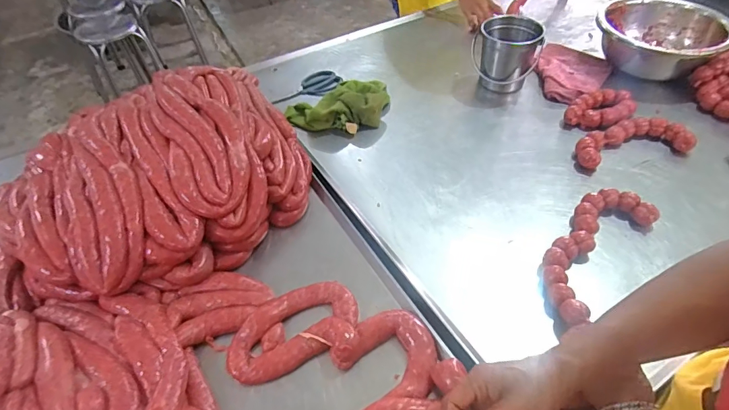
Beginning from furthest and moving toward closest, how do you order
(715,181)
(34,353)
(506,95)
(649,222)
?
(506,95), (715,181), (649,222), (34,353)

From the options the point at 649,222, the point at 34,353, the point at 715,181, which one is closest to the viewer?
the point at 34,353

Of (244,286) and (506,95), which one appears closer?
(244,286)

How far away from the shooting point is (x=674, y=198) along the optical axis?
773mm

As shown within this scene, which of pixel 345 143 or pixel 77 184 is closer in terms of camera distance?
pixel 77 184

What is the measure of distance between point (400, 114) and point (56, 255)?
2.279ft

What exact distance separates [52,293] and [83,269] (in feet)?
0.269

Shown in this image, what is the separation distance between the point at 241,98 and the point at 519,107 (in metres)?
0.620

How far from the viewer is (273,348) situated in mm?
604

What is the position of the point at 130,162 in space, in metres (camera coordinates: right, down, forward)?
(-0.391, -0.070, 0.713)

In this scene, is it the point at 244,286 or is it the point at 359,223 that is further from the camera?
the point at 359,223

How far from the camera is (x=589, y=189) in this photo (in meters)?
0.783

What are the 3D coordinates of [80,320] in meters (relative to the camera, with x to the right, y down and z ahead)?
(-0.406, 0.165, 0.609)

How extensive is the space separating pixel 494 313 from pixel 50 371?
587 mm

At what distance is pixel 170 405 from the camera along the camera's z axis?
52.0 centimetres

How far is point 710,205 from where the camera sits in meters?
0.751

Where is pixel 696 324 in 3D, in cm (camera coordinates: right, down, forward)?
(32.5, 11.6, 41.8)

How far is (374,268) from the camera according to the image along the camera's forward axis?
0.680 m

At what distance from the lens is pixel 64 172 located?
72.3 cm

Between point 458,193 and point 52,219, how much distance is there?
26.50 inches

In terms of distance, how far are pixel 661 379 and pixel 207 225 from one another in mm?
679

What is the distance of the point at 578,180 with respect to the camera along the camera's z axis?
2.623 ft

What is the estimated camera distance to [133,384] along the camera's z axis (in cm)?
53.4
